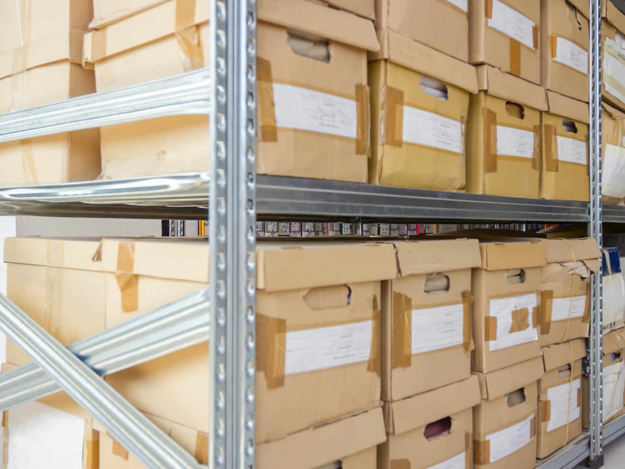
Along whichever side is longest, how long is the brown packing tape strip @ column 266, row 101? (Unit: m) Leave out the unit.
0.12
Depth to the diagonal cross brace @ column 93, row 396, please. (Unit: m) Leave out the unit.
1.26
Can you measure the white adhesive label @ column 327, row 347 to the brown packing tape strip @ column 266, row 101? (Unit: m) Leave out the unit.
0.38
Tell which is farther away: the tan cardboard box @ column 52, row 442 or the white adhesive label @ column 327, row 347.
tan cardboard box
